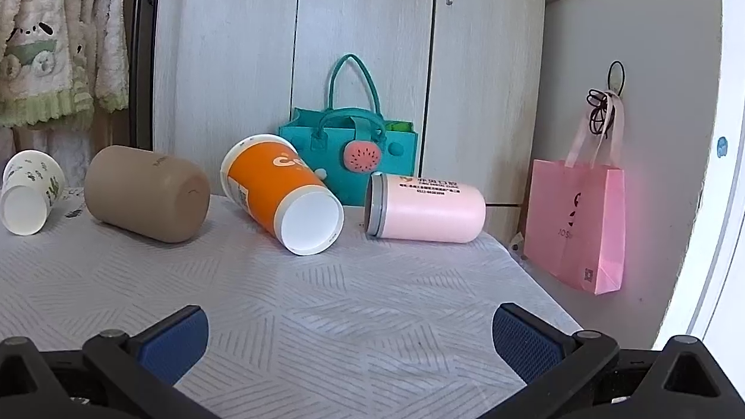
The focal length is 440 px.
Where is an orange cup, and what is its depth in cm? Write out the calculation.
Location: (284, 193)
Edges: (256, 222), (310, 168)
Apparent size = sqrt((310 - 256)**2 + (222 - 168)**2) = 76 px
Real size ~ 6.9 cm
Distance = focal length * real size / apparent size = 440 * 6.9 / 76 = 39.9 cm
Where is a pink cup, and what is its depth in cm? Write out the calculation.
Location: (427, 208)
Edges: (365, 204), (485, 214)
Apparent size = sqrt((485 - 365)**2 + (214 - 204)**2) = 120 px
Real size ~ 12.0 cm
Distance = focal length * real size / apparent size = 440 * 12.0 / 120 = 44.0 cm
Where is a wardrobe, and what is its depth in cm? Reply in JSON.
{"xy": [344, 3], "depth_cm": 103.5}
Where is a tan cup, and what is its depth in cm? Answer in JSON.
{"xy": [148, 193], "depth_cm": 34.7}
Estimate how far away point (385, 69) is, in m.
1.10
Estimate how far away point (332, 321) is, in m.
0.28
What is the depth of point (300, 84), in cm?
107.9
